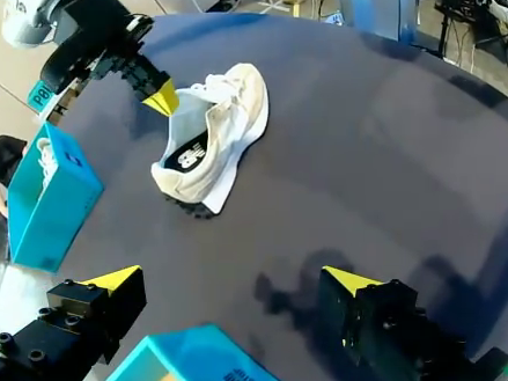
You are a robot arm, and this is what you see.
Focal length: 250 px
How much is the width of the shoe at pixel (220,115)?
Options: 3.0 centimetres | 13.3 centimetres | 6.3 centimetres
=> 13.3 centimetres
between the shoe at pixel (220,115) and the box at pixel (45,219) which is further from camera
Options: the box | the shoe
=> the box
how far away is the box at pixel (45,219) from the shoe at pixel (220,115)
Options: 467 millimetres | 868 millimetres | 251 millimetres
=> 467 millimetres
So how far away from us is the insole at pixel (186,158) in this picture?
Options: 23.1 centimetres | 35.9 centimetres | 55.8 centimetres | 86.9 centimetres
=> 35.9 centimetres
